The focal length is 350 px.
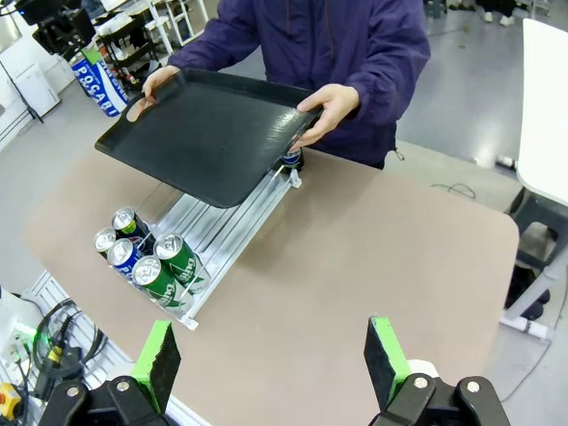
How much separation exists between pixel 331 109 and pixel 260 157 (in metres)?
0.136

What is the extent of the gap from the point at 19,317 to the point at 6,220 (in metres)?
2.280

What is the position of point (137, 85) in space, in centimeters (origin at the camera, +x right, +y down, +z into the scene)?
(-127.3, -111.6, 274.2)

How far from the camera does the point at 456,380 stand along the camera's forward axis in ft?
1.502

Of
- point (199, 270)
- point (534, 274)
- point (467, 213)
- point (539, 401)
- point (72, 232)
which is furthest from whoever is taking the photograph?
point (534, 274)

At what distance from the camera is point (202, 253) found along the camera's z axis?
2.236ft

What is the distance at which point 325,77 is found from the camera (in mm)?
740

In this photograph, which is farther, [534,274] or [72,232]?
[534,274]

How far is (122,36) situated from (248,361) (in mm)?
2882

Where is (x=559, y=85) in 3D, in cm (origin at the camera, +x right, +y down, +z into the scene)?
(90.7, -42.2, 84.1)

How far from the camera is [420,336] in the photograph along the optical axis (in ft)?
1.687

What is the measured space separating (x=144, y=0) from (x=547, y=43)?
10.789 ft

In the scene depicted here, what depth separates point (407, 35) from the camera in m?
0.606

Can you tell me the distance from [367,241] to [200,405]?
1.362 ft

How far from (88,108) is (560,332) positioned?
4.082 metres

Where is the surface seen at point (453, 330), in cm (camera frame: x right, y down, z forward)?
(27.8, 19.1, 50.7)

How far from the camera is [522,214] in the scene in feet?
4.039

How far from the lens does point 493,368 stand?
1.198m

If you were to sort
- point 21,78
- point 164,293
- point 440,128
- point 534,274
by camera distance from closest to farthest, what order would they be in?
point 164,293 < point 534,274 < point 440,128 < point 21,78

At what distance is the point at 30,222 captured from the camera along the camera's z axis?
869mm

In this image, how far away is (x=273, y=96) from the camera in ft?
2.102

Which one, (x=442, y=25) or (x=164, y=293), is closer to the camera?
(x=164, y=293)

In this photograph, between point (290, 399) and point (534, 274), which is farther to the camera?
point (534, 274)
